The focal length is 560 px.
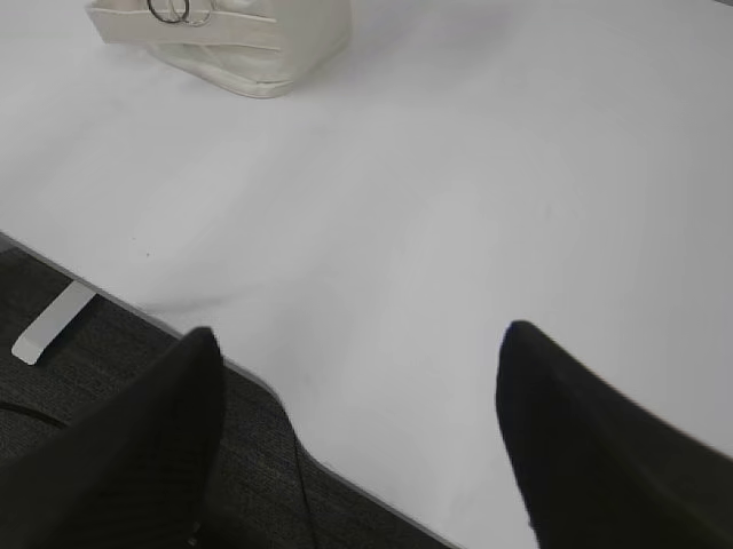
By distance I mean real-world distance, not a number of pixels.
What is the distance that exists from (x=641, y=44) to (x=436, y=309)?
1.063 feet

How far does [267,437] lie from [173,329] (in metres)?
0.75

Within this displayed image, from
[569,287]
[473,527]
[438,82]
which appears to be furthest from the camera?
[438,82]

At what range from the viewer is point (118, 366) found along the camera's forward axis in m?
1.11

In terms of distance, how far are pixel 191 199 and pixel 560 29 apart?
0.35 meters

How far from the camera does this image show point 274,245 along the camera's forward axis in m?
0.37

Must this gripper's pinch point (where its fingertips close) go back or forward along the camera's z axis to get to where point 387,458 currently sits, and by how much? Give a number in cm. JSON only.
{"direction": "forward", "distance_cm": 17.3}

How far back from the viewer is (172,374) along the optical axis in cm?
9.6

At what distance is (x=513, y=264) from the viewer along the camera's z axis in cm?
36.1

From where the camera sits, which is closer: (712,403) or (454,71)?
(712,403)

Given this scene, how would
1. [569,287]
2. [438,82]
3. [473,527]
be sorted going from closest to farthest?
[473,527] < [569,287] < [438,82]

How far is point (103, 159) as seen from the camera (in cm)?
42.0

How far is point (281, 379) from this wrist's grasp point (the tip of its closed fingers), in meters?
0.21

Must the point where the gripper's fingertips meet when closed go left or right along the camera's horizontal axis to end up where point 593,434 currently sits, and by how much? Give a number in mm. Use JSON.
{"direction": "right", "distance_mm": 32}

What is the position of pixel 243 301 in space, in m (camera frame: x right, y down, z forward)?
(-0.078, 0.030, 0.347)

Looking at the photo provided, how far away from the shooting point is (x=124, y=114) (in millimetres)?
447

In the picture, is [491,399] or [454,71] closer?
[491,399]

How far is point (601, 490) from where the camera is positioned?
7.5cm

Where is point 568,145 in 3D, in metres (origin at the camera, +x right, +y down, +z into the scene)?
(0.149, -0.081, 0.421)

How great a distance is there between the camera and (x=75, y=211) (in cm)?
39.3

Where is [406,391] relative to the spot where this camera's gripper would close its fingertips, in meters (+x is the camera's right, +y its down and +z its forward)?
(0.022, 0.052, 0.193)

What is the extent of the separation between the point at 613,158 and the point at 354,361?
9.68 inches

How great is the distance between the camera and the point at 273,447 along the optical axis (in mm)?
1020

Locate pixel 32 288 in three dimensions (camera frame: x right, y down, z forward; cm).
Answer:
(-72.4, 7.6, 122.0)

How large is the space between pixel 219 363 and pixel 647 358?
287mm

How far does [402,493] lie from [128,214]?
0.26m

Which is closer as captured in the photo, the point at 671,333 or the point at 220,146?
the point at 671,333
